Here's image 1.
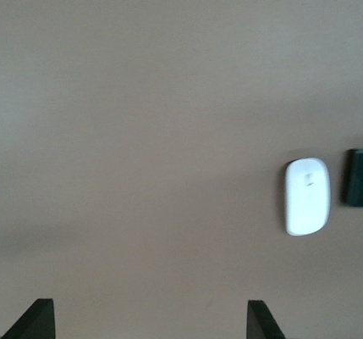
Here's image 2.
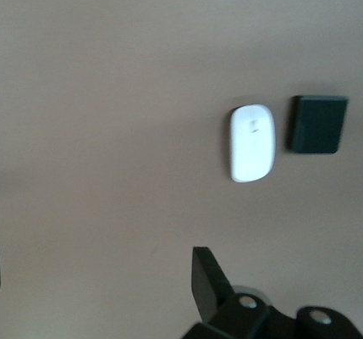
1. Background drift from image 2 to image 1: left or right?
right
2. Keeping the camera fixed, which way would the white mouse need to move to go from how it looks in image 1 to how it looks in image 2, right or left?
left
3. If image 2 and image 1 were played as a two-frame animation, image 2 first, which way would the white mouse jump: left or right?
right
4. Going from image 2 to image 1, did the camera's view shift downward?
no
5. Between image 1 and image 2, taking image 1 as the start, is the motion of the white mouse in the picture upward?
yes
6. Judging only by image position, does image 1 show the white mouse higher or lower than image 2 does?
lower
